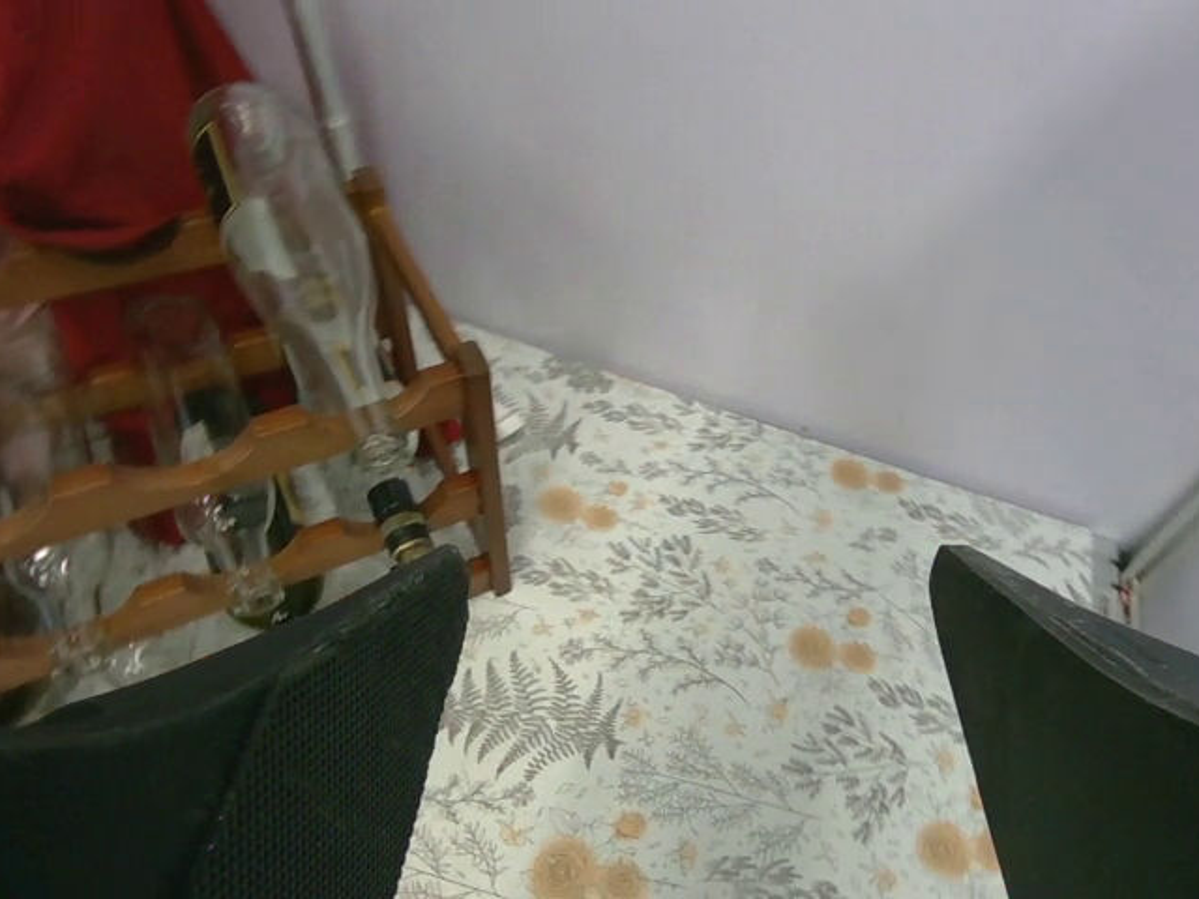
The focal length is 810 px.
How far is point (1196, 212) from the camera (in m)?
0.577
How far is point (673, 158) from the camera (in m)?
0.672
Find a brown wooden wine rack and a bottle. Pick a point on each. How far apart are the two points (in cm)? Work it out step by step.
Brown wooden wine rack: pixel (105, 495), depth ≈ 41.8 cm
Bottle: pixel (293, 235), depth ≈ 49.8 cm
Difference in the image plane ≈ 16.8 cm
Depth difference = 49.8 − 41.8 = 8.0 cm
Total distance = √(difference in the image plane² + depth difference²) = √(16.8² + 8.0²) = 18.6 cm
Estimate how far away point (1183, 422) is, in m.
0.709
